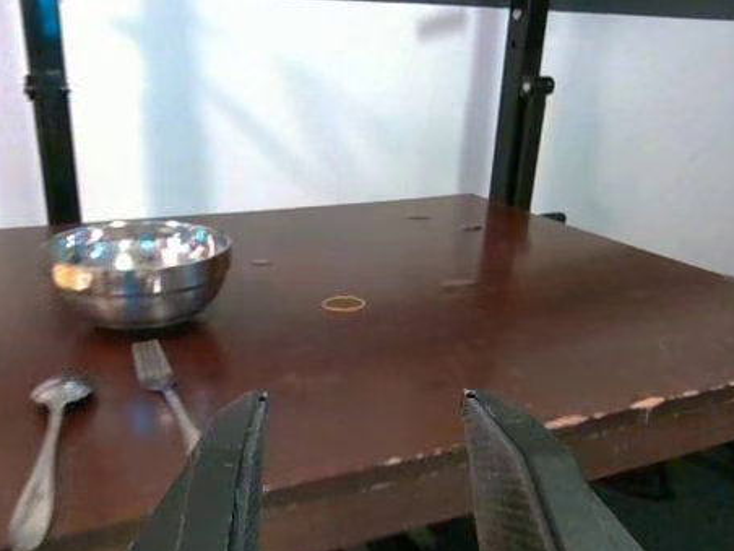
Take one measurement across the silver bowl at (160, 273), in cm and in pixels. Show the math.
Actual span ≈ 13.6 cm
Edges: (52, 280), (228, 269)
Apparent span = √((228 − 52)² + (280 − 269)²) = 176 px
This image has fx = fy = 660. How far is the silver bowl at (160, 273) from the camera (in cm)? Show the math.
Depth = focal length × actual span / apparent span = 660 × 13.6 / 176 = 51.0 cm
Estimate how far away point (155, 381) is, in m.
0.450
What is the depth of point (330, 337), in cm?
53.6
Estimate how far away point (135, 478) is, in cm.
35.7
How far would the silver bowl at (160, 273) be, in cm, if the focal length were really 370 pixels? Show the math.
Depth = focal length × actual span / apparent span = 370 × 13.6 / 176 = 28.6 cm
